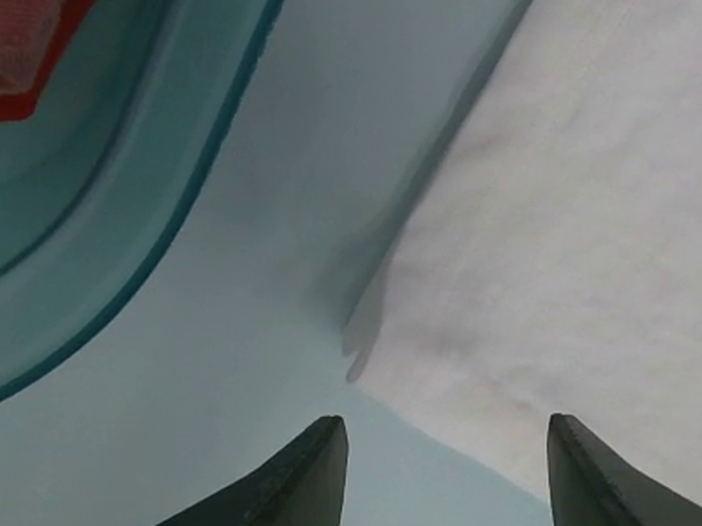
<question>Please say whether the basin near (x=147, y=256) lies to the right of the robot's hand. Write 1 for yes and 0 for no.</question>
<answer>0</answer>
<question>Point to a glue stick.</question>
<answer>I can't answer that: there isn't a glue stick in the photo.</answer>
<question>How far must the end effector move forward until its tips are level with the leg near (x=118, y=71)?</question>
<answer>I'd need a view that shows the leg, and this one doesn't.</answer>
